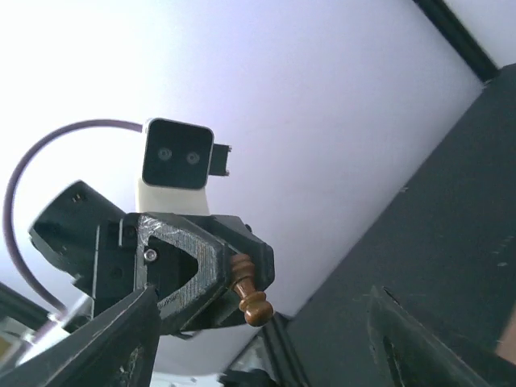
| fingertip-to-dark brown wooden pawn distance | 1 in |
